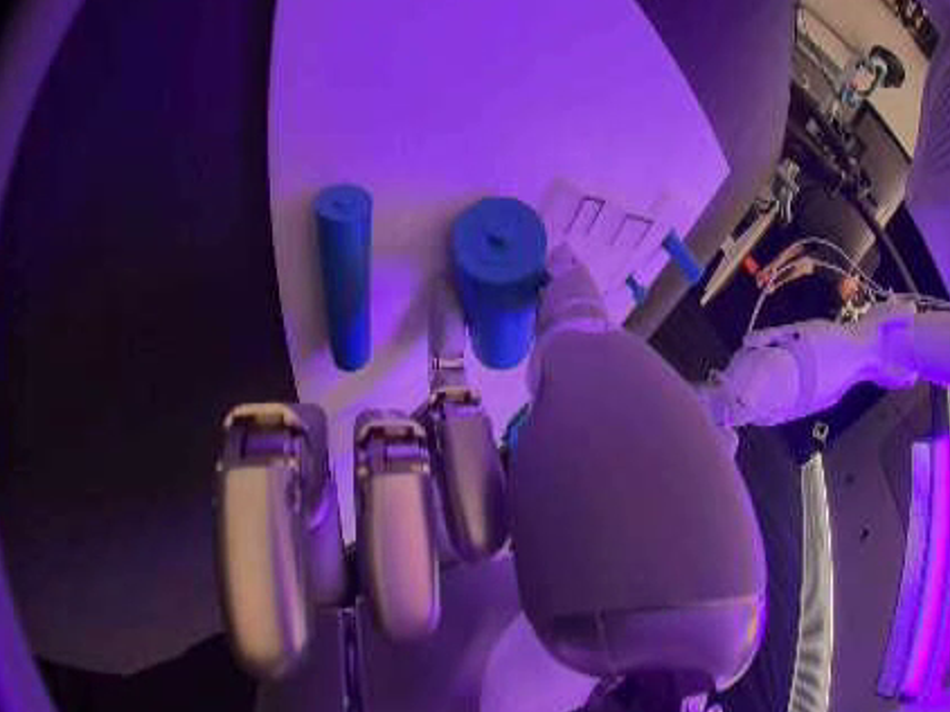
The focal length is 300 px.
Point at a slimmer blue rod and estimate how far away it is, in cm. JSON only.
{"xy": [347, 276], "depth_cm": 7.0}
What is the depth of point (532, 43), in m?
0.070
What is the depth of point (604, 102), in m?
0.103
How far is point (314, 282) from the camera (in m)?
0.080
